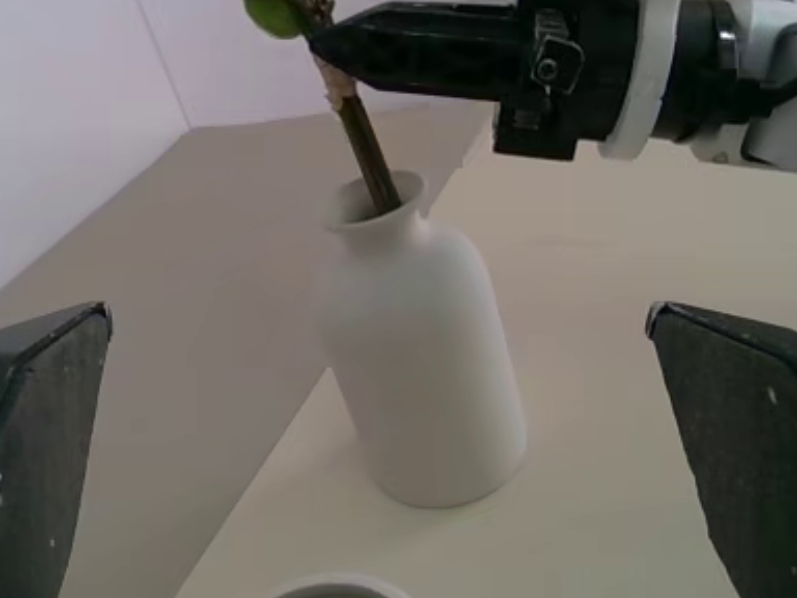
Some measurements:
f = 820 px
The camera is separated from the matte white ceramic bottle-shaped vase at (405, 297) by 32 centimetres.
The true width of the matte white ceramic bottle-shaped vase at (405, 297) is 7 centimetres.
